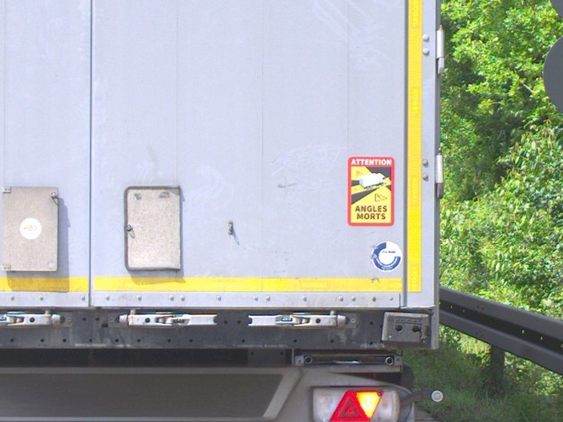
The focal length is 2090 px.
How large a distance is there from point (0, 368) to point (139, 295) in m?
2.42

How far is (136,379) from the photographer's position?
11.7m

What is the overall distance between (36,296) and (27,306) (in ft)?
0.83

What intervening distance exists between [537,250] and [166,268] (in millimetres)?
16411

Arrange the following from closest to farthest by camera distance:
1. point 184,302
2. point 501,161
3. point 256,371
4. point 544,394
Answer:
1. point 184,302
2. point 256,371
3. point 544,394
4. point 501,161

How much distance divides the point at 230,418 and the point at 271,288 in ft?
1.89

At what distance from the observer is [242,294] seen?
24.7 ft

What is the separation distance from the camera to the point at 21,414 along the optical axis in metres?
7.66

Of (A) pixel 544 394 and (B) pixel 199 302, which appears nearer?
(B) pixel 199 302

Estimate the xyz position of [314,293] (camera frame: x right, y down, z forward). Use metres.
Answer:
(0.12, 0.30, 7.55)

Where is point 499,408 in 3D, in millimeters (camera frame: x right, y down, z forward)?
(1476, 1324, 14138)

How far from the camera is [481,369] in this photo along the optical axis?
698 inches

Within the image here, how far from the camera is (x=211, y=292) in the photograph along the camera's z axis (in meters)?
7.53

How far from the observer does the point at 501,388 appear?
15000 mm

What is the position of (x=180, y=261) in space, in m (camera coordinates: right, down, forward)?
(-0.38, 0.19, 7.83)

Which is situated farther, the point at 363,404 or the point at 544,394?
the point at 544,394

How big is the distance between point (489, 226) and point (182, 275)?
23.0 m

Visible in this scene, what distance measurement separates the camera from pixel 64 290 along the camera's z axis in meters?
7.52

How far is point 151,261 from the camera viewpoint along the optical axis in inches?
308

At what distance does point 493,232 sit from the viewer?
2724 centimetres

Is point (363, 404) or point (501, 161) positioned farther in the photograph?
point (501, 161)

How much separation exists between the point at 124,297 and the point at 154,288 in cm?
12

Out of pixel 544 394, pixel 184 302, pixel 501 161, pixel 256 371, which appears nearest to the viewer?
pixel 184 302
